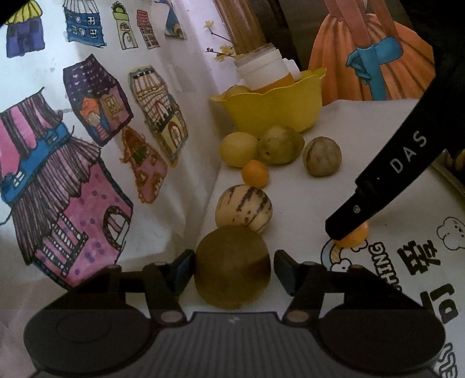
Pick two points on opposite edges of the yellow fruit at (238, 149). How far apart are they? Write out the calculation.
Real span ≈ 5.4 cm
Edges: (238, 131), (238, 168)
Span in the image = 168 - 131 = 37 px
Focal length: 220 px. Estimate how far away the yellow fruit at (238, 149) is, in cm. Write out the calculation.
Distance from the camera = focal length · real span / span in the image = 220 · 5.4 / 37 = 32.1 cm
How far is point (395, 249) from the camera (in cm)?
13.6
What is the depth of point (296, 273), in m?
0.104
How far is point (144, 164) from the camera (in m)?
0.153
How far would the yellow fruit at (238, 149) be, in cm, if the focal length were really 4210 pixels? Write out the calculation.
Distance from the camera = focal length · real span / span in the image = 4210 · 5.4 / 37 = 614.4 cm
